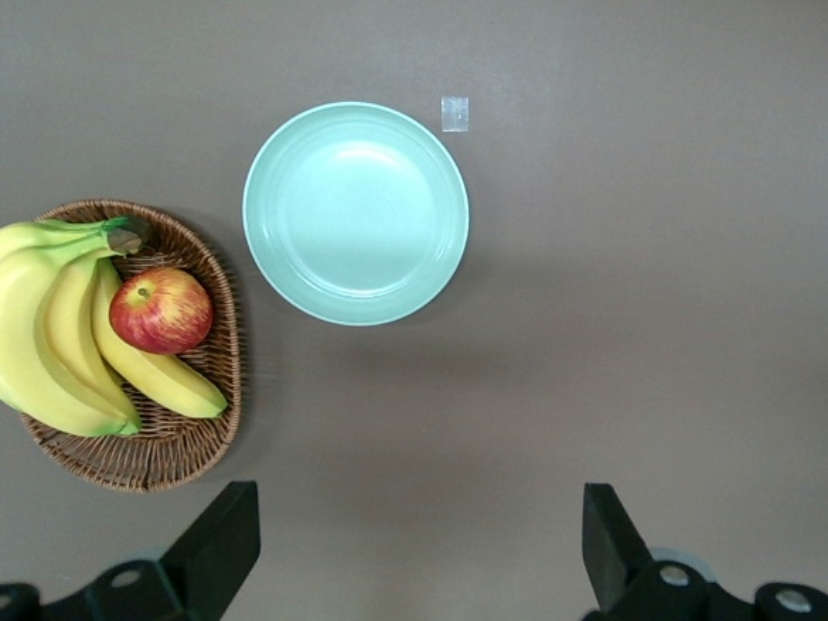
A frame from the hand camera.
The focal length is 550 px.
[request] Do I correct left or right to get aligned with the apple located at column 162, row 310? Answer in a sentence.
[reply] I'm going with left.
[request] TCP to the plate located at column 357, row 200, side/vertical/depth components? A rough figure will do. Reply in plain English.
[reply] Should be 8 centimeters to the left, 11 centimeters up and 35 centimeters forward.
[request] Question for the scene: gripper goes 37 centimeters ahead in its facing direction — is the apple located at column 162, row 310 still beyond it?
[reply] no
